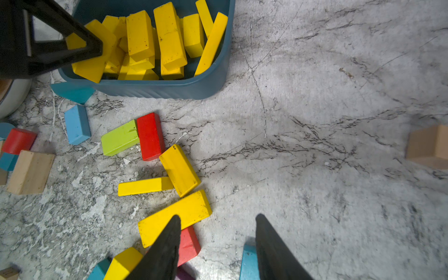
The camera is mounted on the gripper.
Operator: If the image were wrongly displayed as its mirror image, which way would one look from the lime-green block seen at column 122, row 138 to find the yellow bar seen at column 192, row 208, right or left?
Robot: left
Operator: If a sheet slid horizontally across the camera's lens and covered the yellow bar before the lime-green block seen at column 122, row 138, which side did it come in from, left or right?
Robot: right
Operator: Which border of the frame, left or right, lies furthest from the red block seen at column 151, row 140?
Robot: right
